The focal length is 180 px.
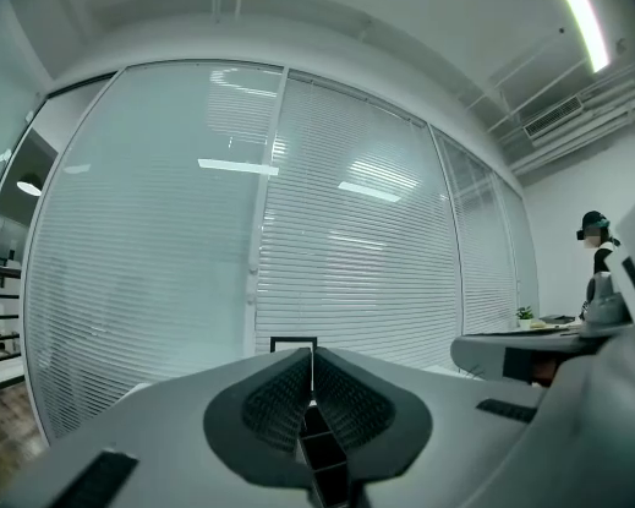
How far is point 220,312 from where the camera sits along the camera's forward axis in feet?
1.749

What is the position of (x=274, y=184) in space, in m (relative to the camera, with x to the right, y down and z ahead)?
(-0.163, -0.270, 0.673)

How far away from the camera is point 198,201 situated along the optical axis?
0.574 metres

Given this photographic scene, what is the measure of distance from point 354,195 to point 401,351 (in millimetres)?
715

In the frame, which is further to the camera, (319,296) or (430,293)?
(430,293)

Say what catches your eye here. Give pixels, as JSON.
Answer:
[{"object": "box", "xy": [327, 469]}]

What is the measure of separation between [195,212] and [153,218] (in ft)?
0.523

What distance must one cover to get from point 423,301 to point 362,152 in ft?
2.598

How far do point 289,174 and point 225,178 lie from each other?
0.814ft

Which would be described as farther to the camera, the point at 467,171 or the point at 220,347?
the point at 467,171

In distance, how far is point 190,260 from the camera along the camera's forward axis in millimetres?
533

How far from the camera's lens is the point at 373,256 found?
75.1cm

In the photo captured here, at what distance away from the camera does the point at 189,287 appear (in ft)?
1.692

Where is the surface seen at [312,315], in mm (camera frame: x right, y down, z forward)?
(-16, 214, 625)

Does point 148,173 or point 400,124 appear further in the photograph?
point 400,124

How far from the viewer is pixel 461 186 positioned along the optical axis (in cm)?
113.3

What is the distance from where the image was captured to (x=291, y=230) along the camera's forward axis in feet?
2.164

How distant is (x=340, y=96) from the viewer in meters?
0.922
